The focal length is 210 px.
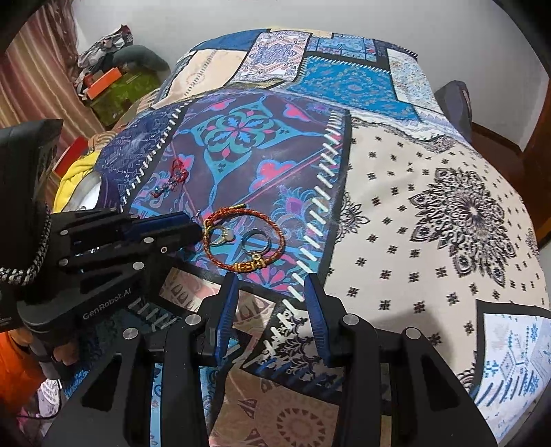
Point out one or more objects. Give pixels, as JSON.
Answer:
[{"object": "bracelet", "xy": [243, 241]}, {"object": "yellow blanket", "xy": [74, 174]}]

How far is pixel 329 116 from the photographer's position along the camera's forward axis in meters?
0.195

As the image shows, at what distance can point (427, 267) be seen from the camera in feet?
0.301

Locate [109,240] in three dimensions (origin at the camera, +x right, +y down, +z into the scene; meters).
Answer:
(-0.124, 0.011, 0.132)

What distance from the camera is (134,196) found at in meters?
0.196

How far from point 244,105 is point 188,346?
0.237 m

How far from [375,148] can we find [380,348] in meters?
0.156

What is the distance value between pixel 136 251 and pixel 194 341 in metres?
0.072

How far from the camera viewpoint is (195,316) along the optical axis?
7.9 centimetres

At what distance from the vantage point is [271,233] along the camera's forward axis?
0.525 ft

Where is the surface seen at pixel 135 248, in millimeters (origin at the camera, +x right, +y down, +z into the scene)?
(-82, 13, 112)

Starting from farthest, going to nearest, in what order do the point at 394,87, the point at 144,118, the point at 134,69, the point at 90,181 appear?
the point at 134,69, the point at 394,87, the point at 144,118, the point at 90,181

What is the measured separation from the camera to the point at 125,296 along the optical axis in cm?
8.6

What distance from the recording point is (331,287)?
0.411 feet

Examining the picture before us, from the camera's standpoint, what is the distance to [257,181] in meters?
0.172

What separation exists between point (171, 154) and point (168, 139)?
33mm

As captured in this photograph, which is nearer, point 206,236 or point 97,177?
point 206,236

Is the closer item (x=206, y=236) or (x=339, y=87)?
(x=206, y=236)
